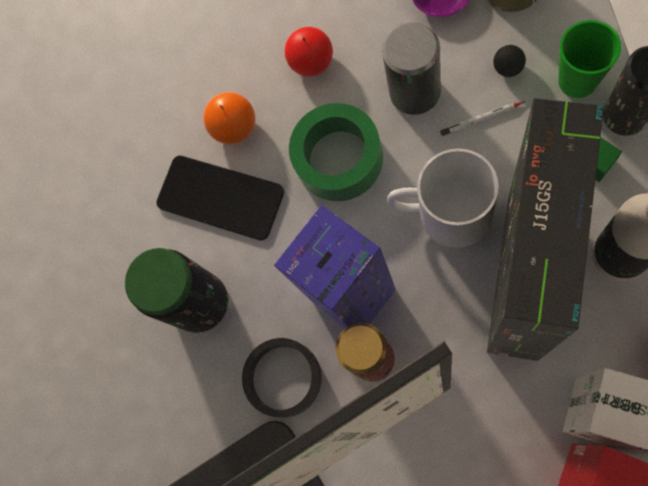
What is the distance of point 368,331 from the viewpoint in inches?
30.88

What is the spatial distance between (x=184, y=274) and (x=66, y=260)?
0.270m

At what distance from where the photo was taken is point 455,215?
0.932 metres

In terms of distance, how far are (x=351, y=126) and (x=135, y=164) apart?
0.297 meters

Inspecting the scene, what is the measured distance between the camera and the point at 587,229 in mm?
620

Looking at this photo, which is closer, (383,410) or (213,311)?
(383,410)

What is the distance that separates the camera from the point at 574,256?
617mm

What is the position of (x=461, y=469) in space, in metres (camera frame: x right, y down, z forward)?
(0.156, 0.257, 0.865)

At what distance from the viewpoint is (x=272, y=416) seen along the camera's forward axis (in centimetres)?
91.3

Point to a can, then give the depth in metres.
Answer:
(412, 67), 0.860 metres

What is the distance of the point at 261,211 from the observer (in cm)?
96.9

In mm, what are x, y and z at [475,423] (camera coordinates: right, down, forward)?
(175, 207, 874)

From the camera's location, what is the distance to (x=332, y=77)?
100.7cm

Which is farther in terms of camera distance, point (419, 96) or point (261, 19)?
point (261, 19)

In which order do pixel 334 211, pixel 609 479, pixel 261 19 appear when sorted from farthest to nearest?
pixel 261 19 > pixel 334 211 > pixel 609 479

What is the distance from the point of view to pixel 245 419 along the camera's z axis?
3.009ft

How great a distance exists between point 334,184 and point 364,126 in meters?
0.081

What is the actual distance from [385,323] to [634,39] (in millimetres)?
1326
